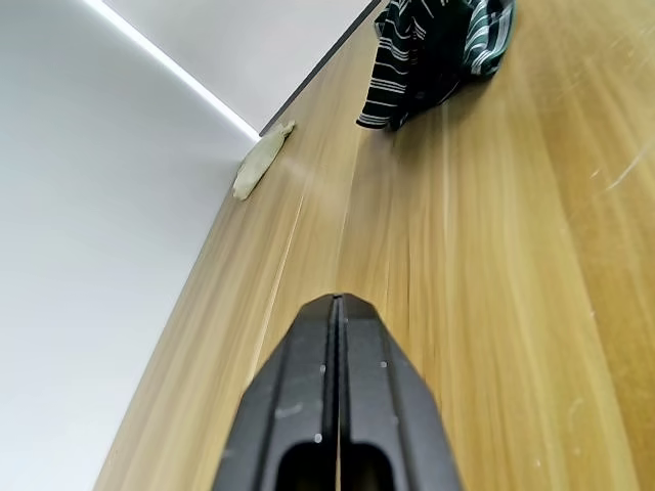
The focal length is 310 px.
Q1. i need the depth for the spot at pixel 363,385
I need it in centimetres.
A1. 6.0 cm

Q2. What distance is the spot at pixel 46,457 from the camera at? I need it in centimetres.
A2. 54.7 cm

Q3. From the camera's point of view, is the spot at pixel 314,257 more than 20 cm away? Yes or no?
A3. yes

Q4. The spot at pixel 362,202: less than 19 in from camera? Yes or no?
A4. yes

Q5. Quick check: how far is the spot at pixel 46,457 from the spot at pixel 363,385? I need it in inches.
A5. 30.9 in

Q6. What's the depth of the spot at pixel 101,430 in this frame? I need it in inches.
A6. 24.0 in

